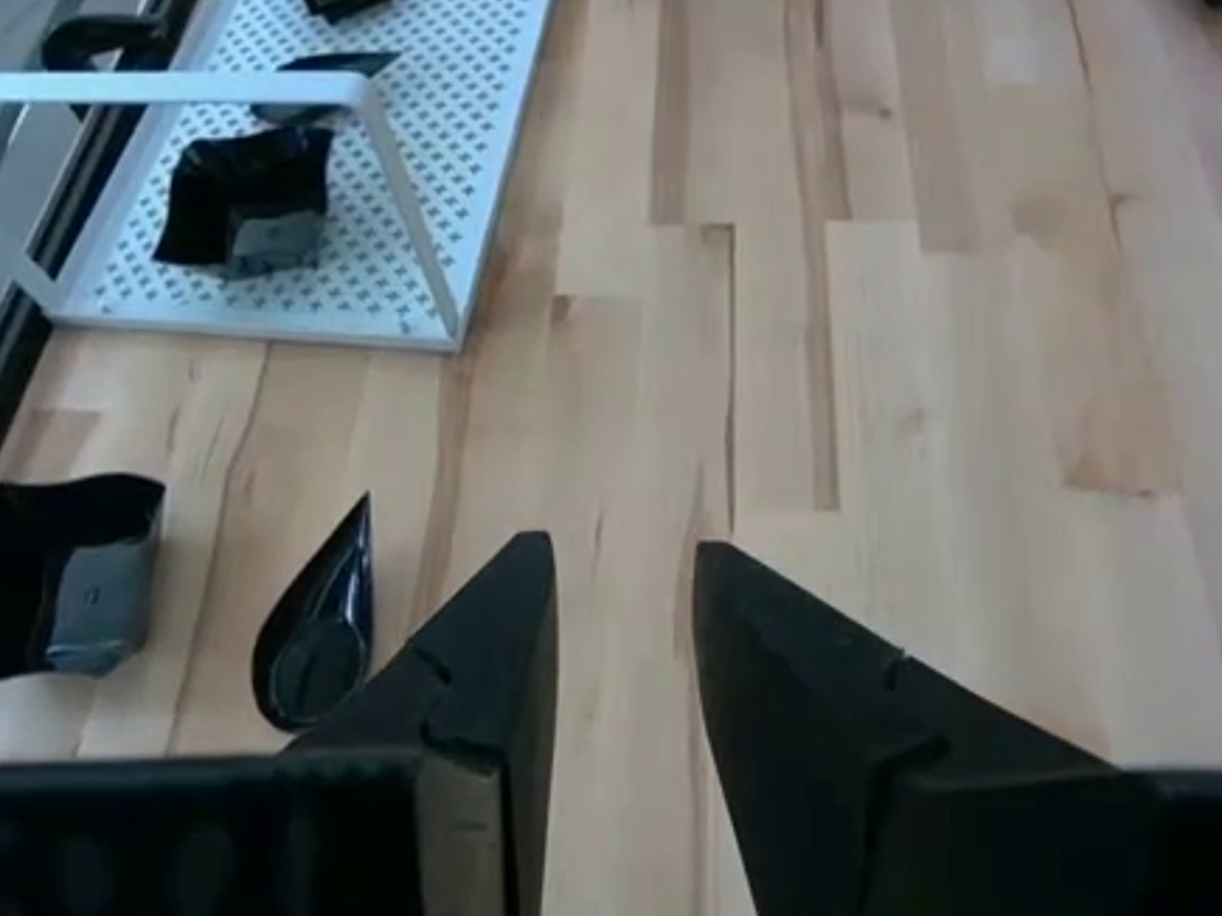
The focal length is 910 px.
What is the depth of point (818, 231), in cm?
44.6
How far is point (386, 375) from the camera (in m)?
0.441
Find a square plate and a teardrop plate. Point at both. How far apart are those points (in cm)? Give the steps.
Square plate: pixel (51, 580), depth ≈ 40.6 cm
Teardrop plate: pixel (321, 619), depth ≈ 37.1 cm
Gap across the image ≈ 13.1 cm
Depth gap = 40.6 − 37.1 = 3.5 cm
Distance = √(gap across the image² + depth gap²) = √(13.1² + 3.5²) = 13.6 cm
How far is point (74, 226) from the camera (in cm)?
50.7
